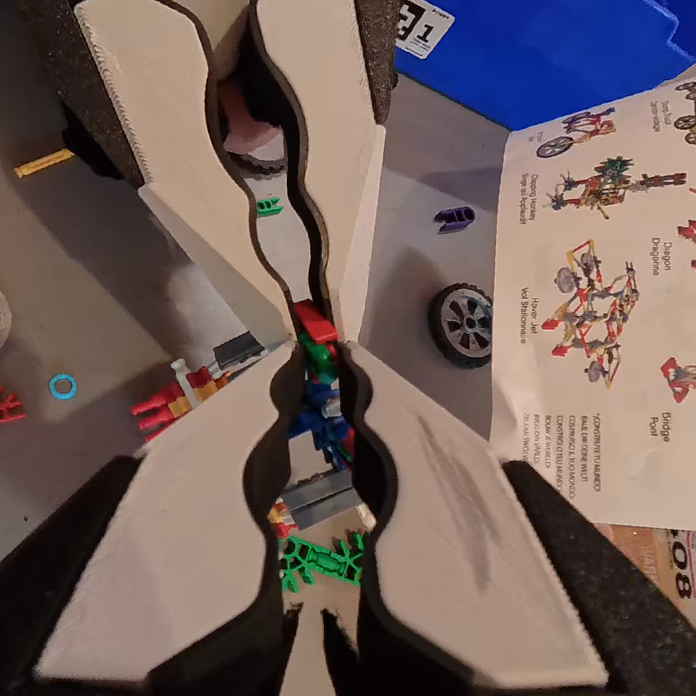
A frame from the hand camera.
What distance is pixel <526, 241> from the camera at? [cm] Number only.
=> 22.0
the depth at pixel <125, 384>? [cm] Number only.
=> 22.6
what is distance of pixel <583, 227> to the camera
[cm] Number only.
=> 21.7
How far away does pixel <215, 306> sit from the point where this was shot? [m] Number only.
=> 0.255
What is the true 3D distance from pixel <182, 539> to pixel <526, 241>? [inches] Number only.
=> 7.1
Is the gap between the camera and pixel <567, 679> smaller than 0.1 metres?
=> Yes.
